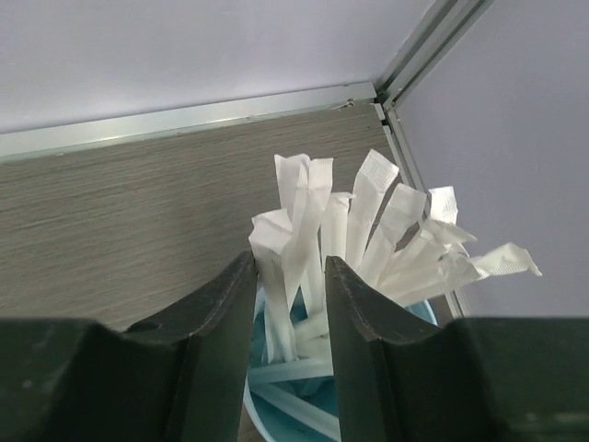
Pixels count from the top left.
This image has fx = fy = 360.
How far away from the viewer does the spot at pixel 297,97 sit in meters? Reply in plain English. The spot at pixel 297,97 sits about 0.397 meters away.
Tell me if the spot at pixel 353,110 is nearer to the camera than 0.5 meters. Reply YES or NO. YES.
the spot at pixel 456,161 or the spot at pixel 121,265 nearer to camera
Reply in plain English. The closer one is the spot at pixel 121,265.
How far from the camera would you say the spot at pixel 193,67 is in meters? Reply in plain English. I'd say 0.317 meters.
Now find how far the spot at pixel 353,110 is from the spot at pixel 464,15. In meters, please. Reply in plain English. Roughly 0.133 meters.
